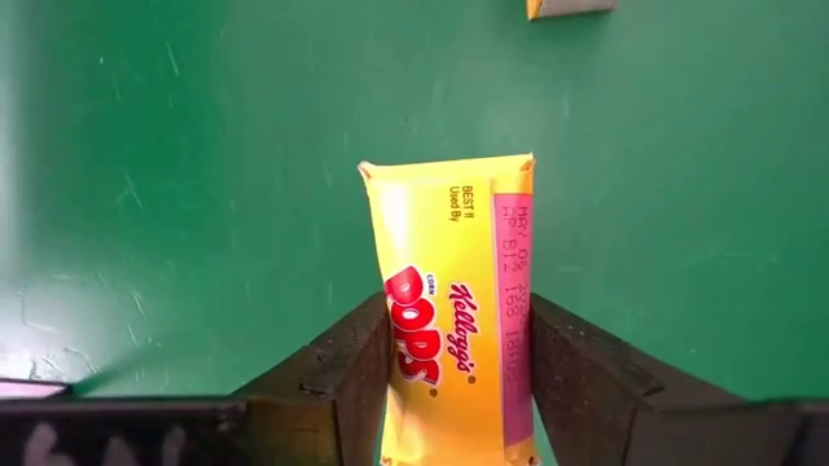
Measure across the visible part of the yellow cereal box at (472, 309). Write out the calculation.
Real size ≈ 3.1 cm
Edge pixels: (389, 311), (528, 309)
Apparent size = √((528 − 389)² + (311 − 309)²) = 139 px
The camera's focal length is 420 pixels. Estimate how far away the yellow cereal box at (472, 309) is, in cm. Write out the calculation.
Distance from the camera = focal length × real size ÷ apparent size = 420 × 3.1 ÷ 139 = 9.4 cm
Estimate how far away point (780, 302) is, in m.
0.212
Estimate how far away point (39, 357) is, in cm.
25.0
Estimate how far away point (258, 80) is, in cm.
22.8
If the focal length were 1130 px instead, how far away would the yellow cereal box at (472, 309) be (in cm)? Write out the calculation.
Distance from the camera = focal length × real size ÷ apparent size = 1130 × 3.1 ÷ 139 = 25.2 cm
